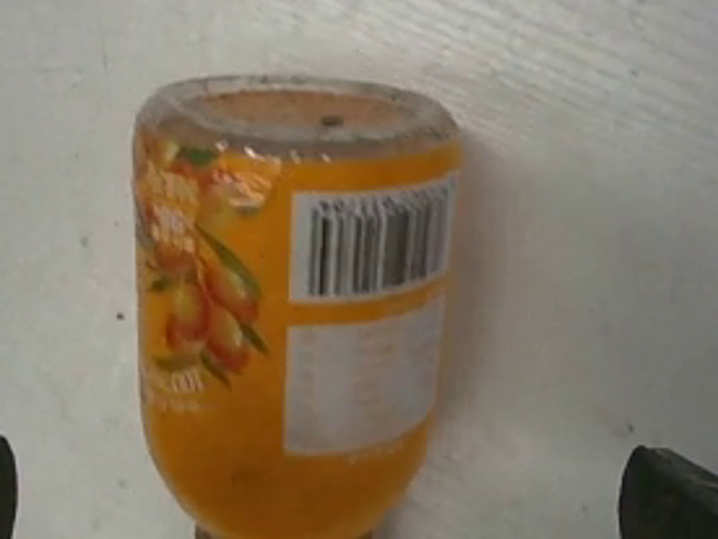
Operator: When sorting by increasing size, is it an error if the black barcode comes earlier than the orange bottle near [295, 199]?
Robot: No.
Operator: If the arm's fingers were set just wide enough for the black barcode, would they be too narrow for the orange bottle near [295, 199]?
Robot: Yes.
